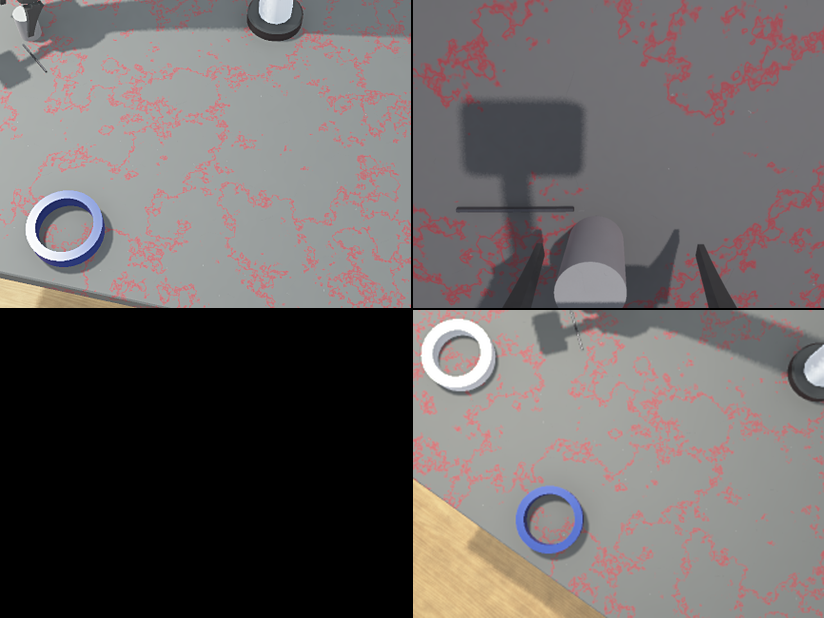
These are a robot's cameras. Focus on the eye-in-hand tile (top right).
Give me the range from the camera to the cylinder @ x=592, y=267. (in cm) Roughly 13.3cm.
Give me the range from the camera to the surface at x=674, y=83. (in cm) Roughly 16.1cm.
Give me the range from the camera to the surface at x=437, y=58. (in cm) Roughly 15.6cm.
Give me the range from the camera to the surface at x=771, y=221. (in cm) Roughly 18.1cm.
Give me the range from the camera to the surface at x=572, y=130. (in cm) Roughly 16.6cm.
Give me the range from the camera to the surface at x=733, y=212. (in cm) Roughly 18.0cm.
